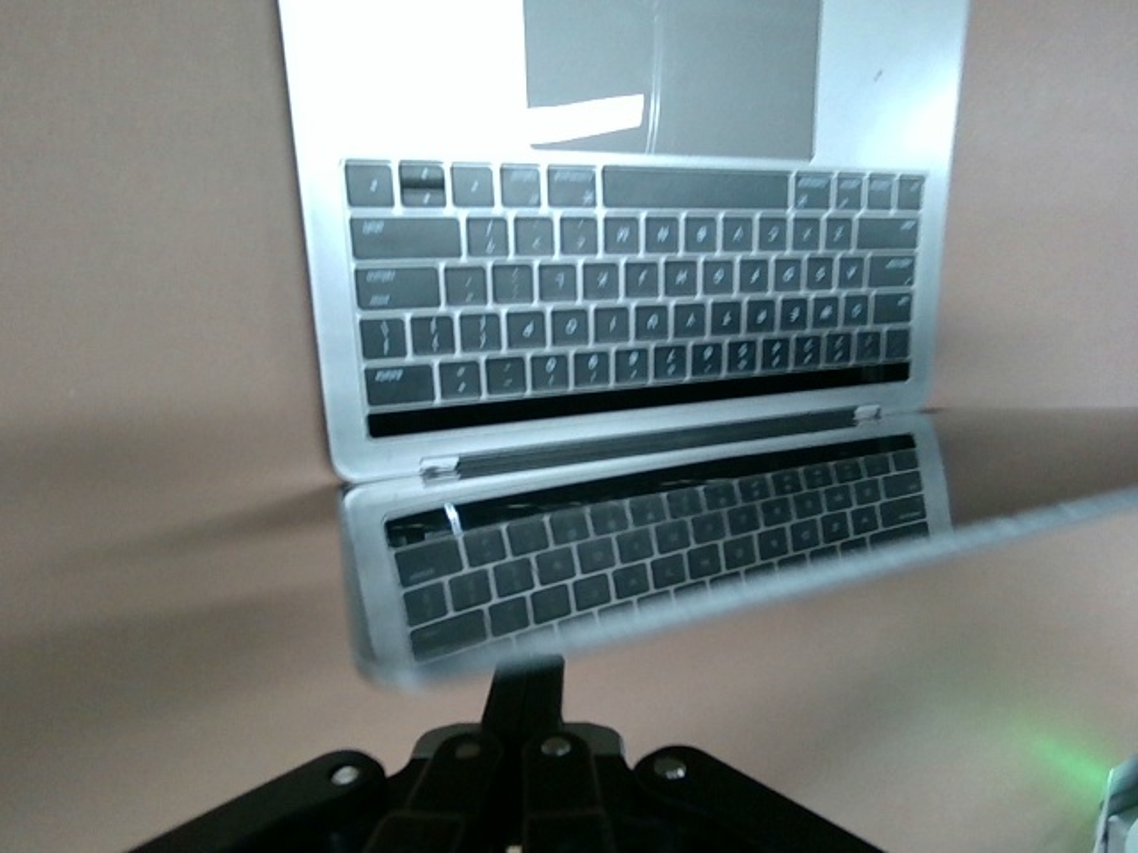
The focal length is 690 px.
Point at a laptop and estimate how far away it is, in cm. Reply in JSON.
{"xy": [623, 235], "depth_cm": 28.0}
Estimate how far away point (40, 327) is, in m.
0.222
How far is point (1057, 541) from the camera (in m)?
0.452
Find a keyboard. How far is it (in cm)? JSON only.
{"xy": [520, 285], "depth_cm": 27.0}
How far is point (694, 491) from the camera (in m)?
0.306
